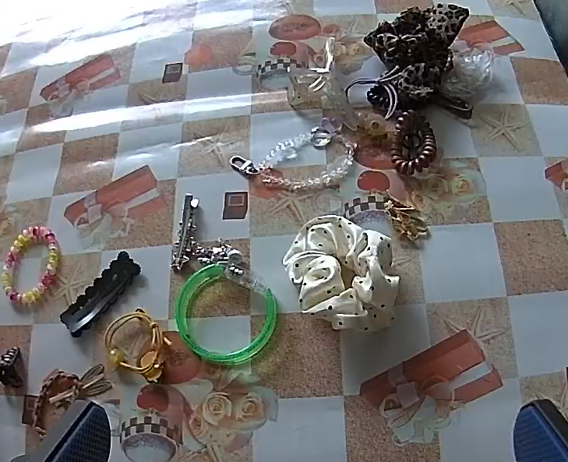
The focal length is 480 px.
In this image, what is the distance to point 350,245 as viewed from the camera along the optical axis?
14.04 inches

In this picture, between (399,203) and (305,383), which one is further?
(399,203)

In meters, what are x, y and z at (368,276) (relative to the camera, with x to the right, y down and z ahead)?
(0.056, 0.030, 0.310)

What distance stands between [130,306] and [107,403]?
0.081 metres

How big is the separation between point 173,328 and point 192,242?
7.2 cm

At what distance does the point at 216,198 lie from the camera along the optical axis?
0.406 m

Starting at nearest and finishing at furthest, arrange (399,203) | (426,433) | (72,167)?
(426,433) → (399,203) → (72,167)

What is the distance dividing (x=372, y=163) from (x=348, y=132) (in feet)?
0.126

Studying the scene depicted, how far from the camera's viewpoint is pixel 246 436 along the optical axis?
32.0cm

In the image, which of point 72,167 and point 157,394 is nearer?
point 157,394

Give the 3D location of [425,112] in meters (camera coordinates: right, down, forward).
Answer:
(0.128, -0.111, 0.421)

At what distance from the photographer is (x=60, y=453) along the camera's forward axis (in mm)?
89

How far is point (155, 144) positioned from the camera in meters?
0.441

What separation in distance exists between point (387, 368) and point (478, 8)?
15.93 inches

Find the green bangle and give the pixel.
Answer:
(227,312)

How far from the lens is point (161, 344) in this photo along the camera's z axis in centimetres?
34.9

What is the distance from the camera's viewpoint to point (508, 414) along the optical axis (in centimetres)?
30.3

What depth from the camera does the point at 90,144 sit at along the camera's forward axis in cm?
45.2
